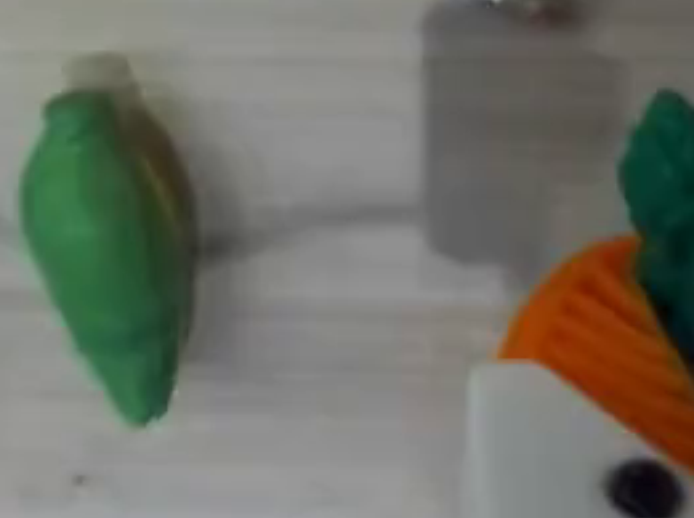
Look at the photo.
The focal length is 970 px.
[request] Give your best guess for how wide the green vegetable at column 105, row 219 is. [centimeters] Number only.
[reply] 3.4
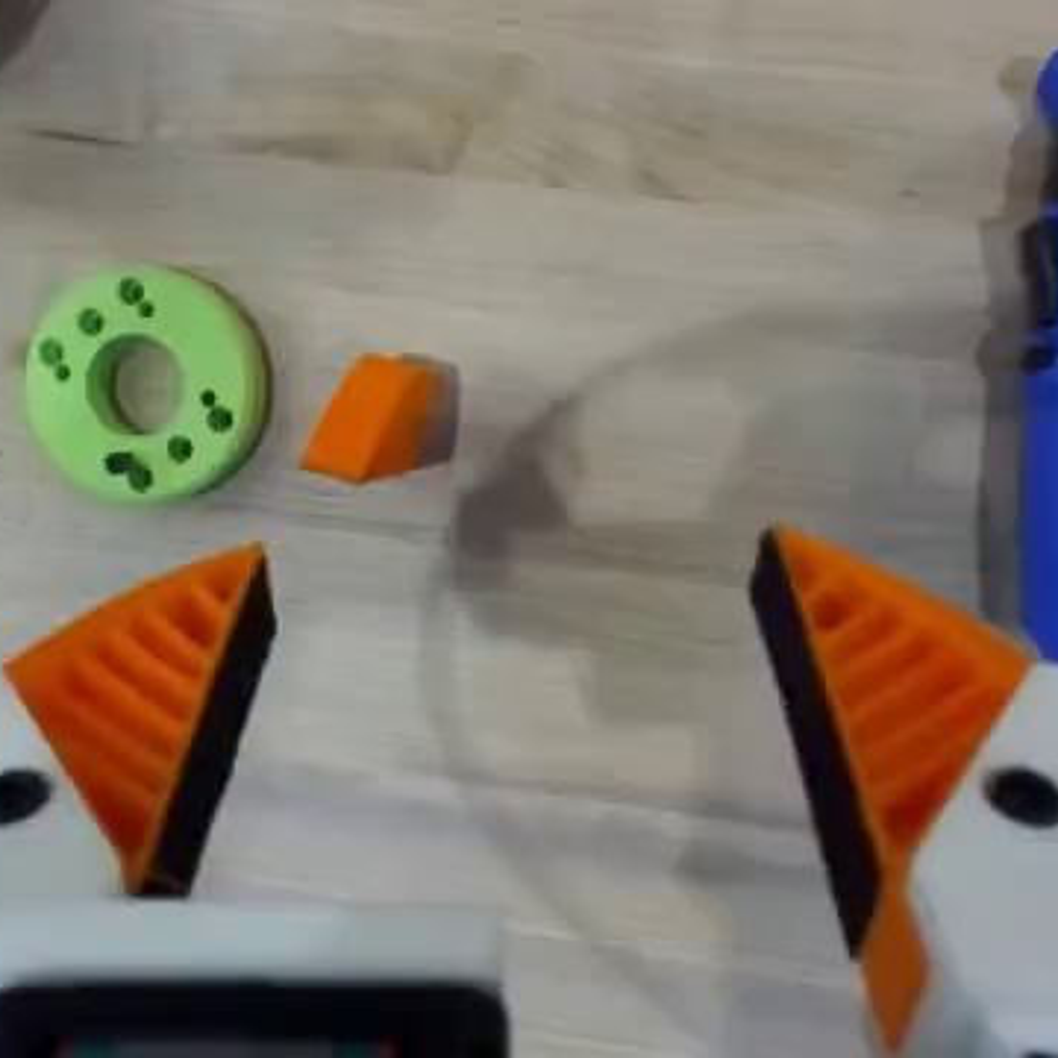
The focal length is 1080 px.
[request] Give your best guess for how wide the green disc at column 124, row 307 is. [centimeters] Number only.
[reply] 9.1
